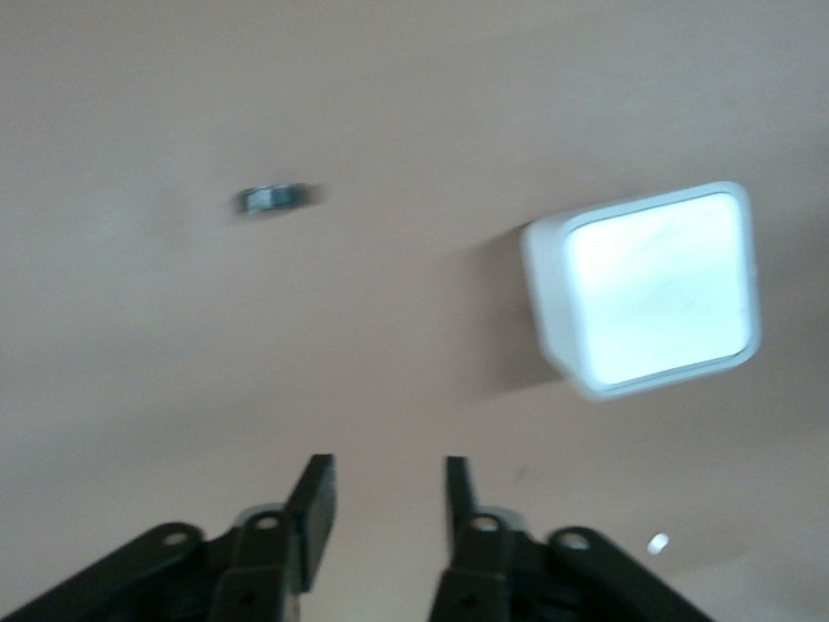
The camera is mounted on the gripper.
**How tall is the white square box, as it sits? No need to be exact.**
around 125 mm

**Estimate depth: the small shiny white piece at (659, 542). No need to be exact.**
around 573 mm

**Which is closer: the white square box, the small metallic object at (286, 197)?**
the white square box

